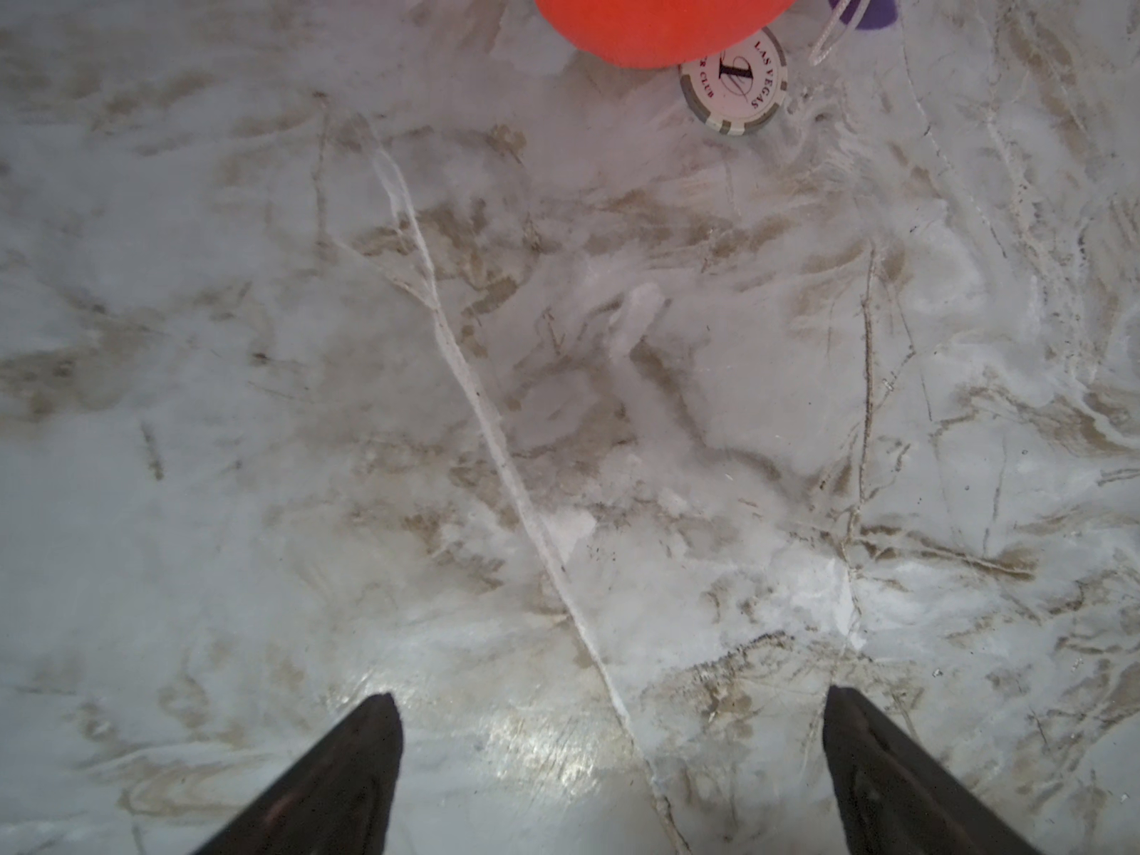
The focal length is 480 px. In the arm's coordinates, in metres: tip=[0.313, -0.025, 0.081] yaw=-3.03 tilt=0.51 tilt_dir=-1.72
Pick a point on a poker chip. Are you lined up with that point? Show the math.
Poker chip: at (735, 84)
Where the gripper would land: (580, 609)
Error right in the picture ≈ 0.057 m
Error up in the picture ≈ 0.175 m
Picture right, in the arm's axes = (cos(yaw), sin(yaw)) = (cos(-3.03), sin(-3.03)) = (-0.994, -0.111)
Picture up, in the arm's axes = (-sin(yaw), cos(yaw)) = (0.111, -0.994)
Move = error right · picture right + error up · picture up = 0.057 · (-0.994, -0.111) + 0.175 · (0.111, -0.994) = (-0.037, -0.180) m
Goal = tip + move = (0.313, -0.025) + (-0.037, -0.180) = (0.276, -0.205) m
Length of the move = √((-0.037)² + (-0.180)²) = 0.184 m
Lined up (within 0.02 m)? 0.184 ≥ 0.02, so no
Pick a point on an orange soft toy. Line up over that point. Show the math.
Orange soft toy: at (640, 33)
Where the gripper would land: (580, 609)
Error right in the picture ≈ 0.015 m
Error up in the picture ≈ 0.163 m
Picture right, in the arm's axes = (cos(yaw), sin(yaw)) = (cos(-3.03), sin(-3.03)) = (-0.994, -0.111)
Picture up, in the arm's axes = (-sin(yaw), cos(yaw)) = (0.111, -0.994)
Move = error right · picture right + error up · picture up = 0.015 · (-0.994, -0.111) + 0.163 · (0.111, -0.994) = (0.003, -0.164) m
Goal = tip + move = (0.313, -0.025) + (0.003, -0.164) = (0.316, -0.189) m
Length of the move = √(0.003² + (-0.164)²) = 0.164 m
Lined up before moving (within 0.02 m)? 0.164 ≥ 0.02, so no
